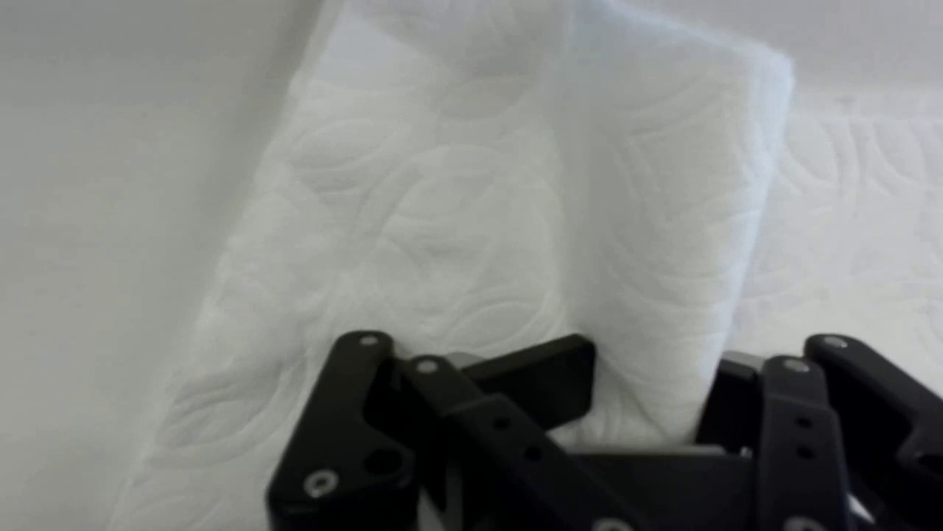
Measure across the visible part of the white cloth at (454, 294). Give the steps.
Real size ≈ 12.2 cm
Edge pixels: (245, 211), (704, 394)
Size in pixels = √((704 − 245)² + (394 − 211)²) = 494 px
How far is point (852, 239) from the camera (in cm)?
15.9
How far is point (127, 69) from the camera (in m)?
0.128
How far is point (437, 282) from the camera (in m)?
0.147
